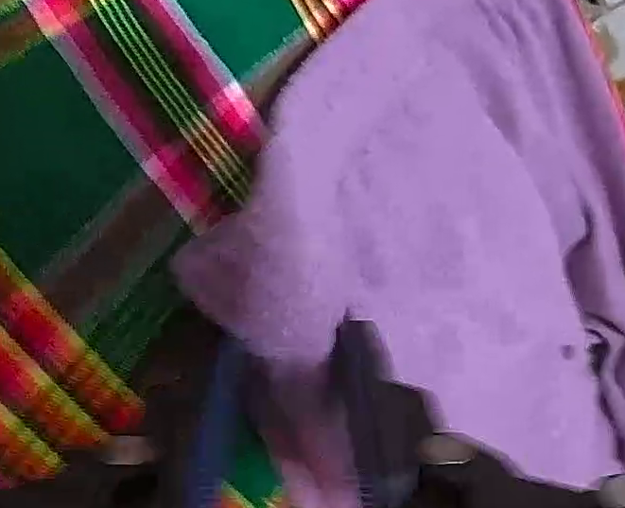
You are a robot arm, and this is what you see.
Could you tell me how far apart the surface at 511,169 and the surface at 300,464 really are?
14.7 cm.

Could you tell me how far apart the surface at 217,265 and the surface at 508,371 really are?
12.5 cm.

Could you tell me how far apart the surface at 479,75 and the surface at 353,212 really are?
10.4 cm.

